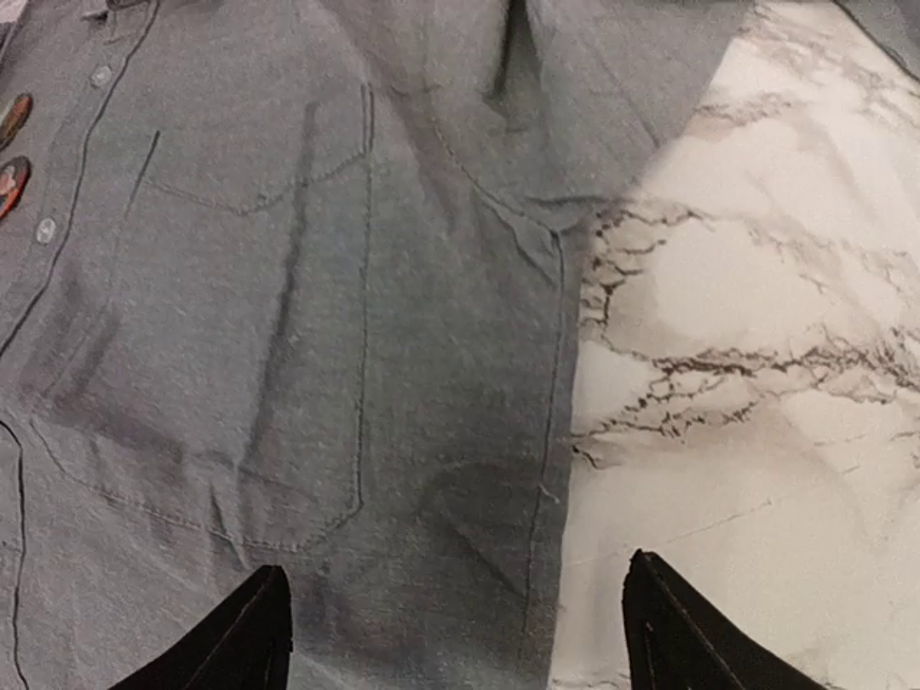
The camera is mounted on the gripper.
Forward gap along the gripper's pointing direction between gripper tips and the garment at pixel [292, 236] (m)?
0.091 meters

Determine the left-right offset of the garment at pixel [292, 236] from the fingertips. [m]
left: 0.051 meters

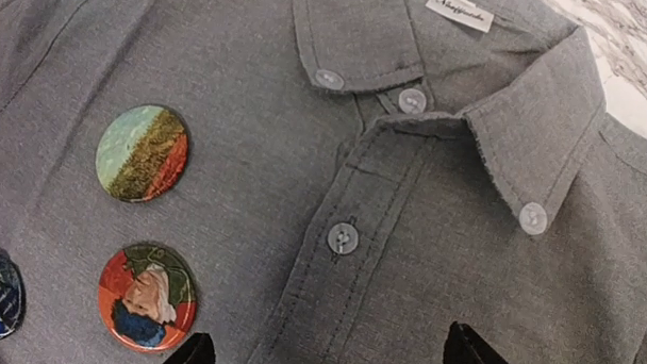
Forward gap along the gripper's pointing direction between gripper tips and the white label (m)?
0.125 meters

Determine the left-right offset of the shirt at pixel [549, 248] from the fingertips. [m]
right: 0.097 meters

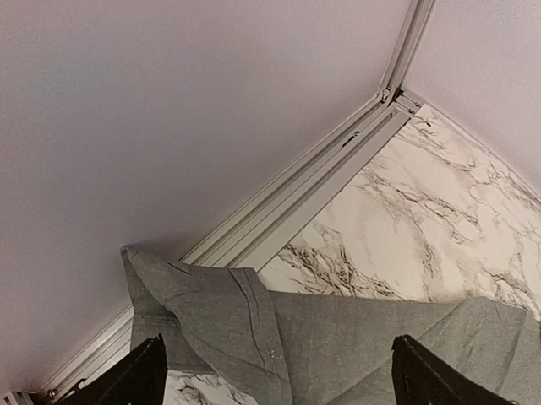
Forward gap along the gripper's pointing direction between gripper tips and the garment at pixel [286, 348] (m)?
0.099 meters

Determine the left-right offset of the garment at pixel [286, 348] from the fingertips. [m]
right: 0.008 meters

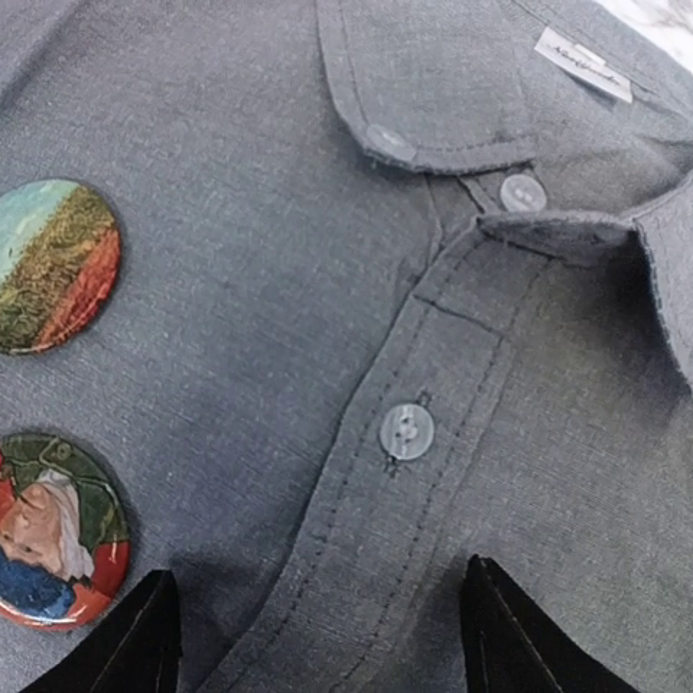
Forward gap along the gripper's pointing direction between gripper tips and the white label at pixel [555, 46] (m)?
0.095 meters

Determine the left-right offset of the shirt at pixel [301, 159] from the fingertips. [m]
left: 0.003 meters

